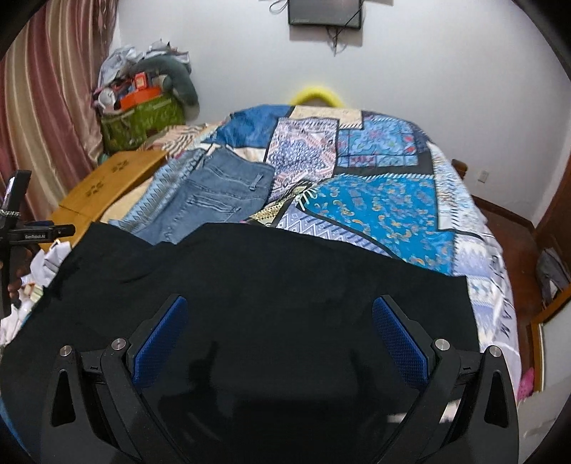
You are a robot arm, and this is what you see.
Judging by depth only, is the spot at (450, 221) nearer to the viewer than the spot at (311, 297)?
No

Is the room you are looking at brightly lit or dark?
The room is brightly lit.

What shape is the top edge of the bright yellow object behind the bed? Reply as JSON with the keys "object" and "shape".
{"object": "bright yellow object behind the bed", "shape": "curved arch"}

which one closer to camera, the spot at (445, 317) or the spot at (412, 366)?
The spot at (412, 366)

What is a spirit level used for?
A spirit level is used to check whether a surface is perfectly horizontal or vertical.

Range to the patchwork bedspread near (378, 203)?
29 cm

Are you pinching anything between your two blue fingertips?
No, they are wide apart

